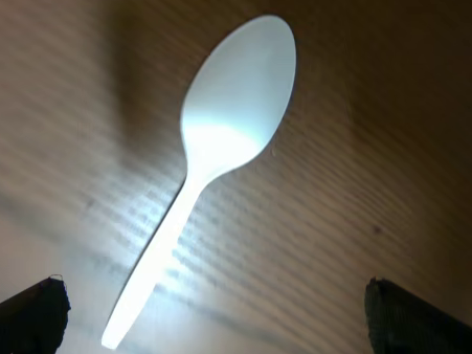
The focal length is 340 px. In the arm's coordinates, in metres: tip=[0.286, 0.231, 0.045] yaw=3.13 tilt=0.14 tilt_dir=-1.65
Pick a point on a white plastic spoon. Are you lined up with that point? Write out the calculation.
White plastic spoon: at (239, 92)
Where the gripper would land: (210, 212)
Error right in the picture ~ 0.011 m
Error up in the picture ~ 0.052 m
Picture right, in the arm's axes = (cos(yaw), sin(yaw)) = (cos(3.13), sin(3.13)) = (-1.000, 0.012)
Picture up, in the arm's axes = (-sin(yaw), cos(yaw)) = (-0.012, -1.000)
Move = error right * picture right + error up * picture up = 0.011 * (-1.000, 0.012) + 0.052 * (-0.012, -1.000) = (-0.012, -0.052) m
Goal = tip + move = (0.286, 0.231) + (-0.012, -0.052) = (0.274, 0.179) m
Length of the move = sqrt((-0.012)**2 + (-0.052)**2) = 0.053 m
Lined up (within 0.02 m)? 0.053 >= 0.02, so no
